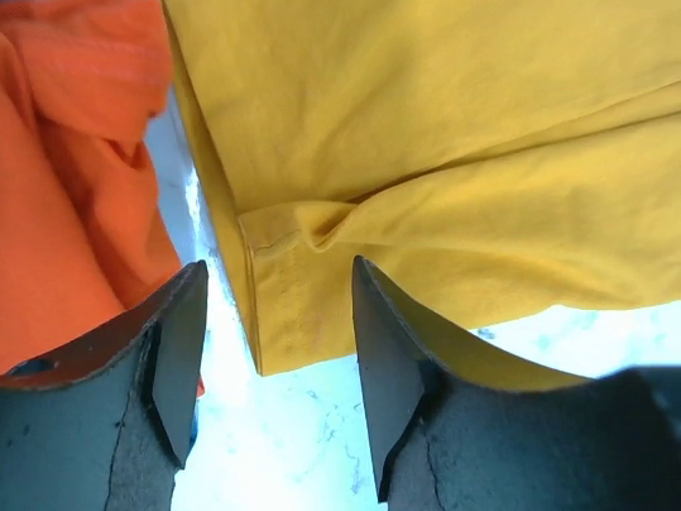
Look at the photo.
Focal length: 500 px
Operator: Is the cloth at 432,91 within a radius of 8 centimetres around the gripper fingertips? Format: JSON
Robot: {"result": false}
